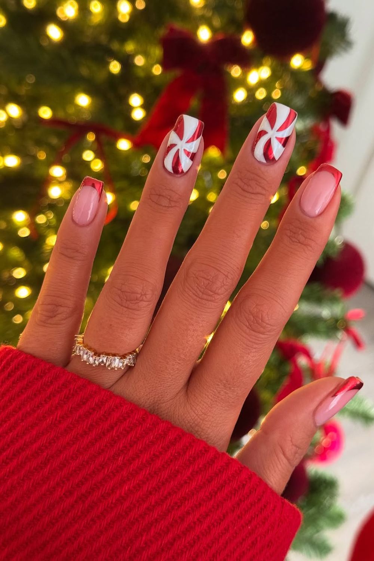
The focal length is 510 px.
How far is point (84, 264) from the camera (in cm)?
16.5
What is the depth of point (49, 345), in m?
0.163
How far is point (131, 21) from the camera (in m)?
0.200
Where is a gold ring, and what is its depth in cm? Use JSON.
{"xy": [103, 357], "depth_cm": 15.9}
